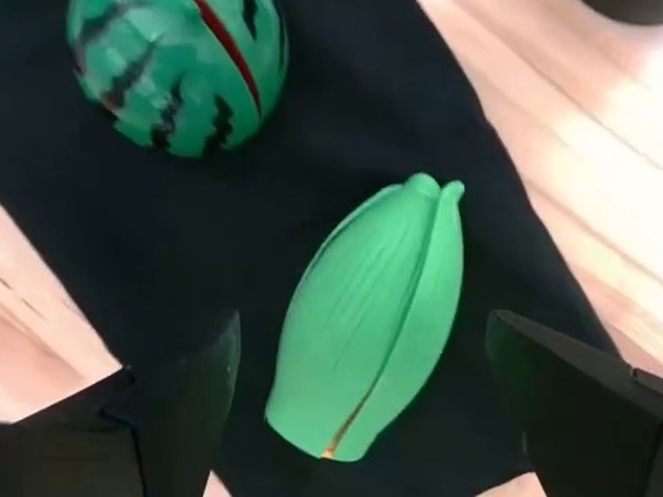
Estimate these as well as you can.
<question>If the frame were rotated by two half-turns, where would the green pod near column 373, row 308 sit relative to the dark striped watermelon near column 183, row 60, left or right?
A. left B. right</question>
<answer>B. right</answer>
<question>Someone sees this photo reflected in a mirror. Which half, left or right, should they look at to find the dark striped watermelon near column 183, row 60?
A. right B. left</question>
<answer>A. right</answer>
